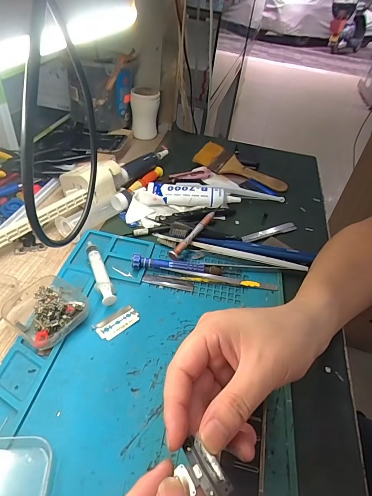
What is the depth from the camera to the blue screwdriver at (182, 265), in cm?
37.3
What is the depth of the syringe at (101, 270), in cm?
35.5
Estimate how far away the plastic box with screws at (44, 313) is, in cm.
31.1
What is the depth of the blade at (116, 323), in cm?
32.0
